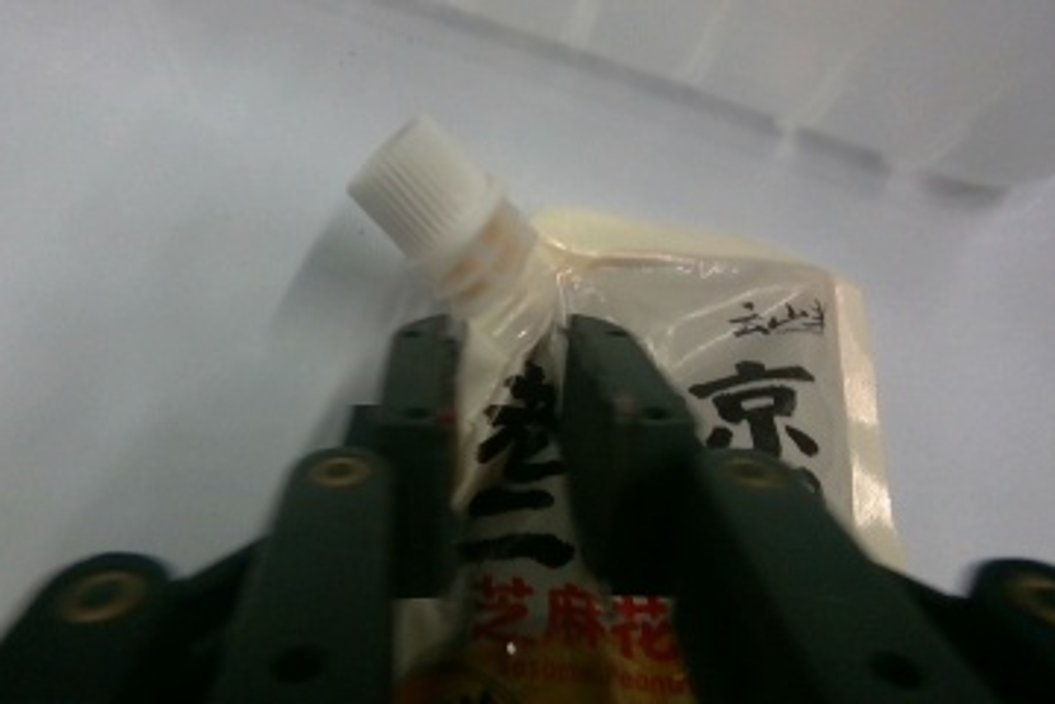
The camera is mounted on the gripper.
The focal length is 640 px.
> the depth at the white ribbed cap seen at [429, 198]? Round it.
0.09 m.
